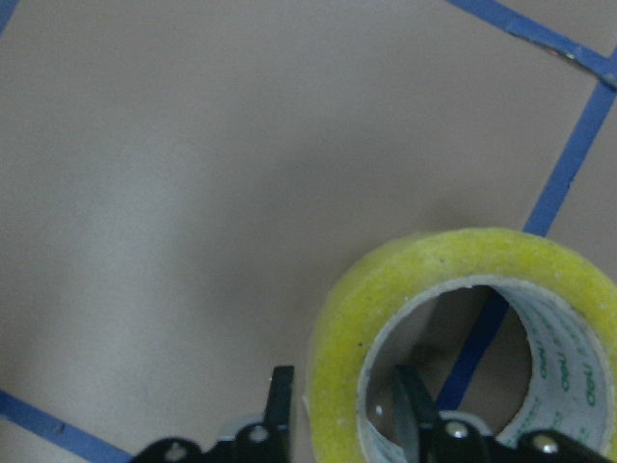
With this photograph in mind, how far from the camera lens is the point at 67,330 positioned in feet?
0.617

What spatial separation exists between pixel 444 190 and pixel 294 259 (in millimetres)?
70

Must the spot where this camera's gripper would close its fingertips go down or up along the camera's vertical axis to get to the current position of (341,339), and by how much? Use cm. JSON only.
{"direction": "up", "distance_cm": 2.4}

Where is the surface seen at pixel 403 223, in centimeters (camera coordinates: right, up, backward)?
(4.0, 0.4, -19.0)

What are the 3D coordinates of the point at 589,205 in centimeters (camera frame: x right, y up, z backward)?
(12.0, 1.2, -19.1)

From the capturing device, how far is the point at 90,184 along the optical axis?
189 mm

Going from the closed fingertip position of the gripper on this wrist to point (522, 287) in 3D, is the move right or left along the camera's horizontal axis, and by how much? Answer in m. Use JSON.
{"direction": "right", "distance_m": 0.057}

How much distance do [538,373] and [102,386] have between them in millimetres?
181

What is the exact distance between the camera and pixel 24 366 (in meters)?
0.188

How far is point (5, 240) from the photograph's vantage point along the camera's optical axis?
18.8cm

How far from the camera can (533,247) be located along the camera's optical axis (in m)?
0.144

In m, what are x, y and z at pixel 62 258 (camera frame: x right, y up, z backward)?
(-0.104, -0.011, -0.188)

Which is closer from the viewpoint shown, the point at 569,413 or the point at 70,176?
the point at 569,413

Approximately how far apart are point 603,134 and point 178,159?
0.595 ft

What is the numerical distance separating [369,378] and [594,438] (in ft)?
0.265

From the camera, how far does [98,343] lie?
18.8cm

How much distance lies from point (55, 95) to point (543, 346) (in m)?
0.225

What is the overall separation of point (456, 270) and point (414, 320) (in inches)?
2.07

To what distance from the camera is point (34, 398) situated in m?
0.188

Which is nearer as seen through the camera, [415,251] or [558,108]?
[415,251]

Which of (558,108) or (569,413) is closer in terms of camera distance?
(569,413)

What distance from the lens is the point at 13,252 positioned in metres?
0.188

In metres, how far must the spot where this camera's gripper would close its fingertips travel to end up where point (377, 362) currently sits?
0.033

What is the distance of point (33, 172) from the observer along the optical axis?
18.9cm

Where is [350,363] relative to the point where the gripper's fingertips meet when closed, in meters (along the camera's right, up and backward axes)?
(0.001, 0.017, 0.020)
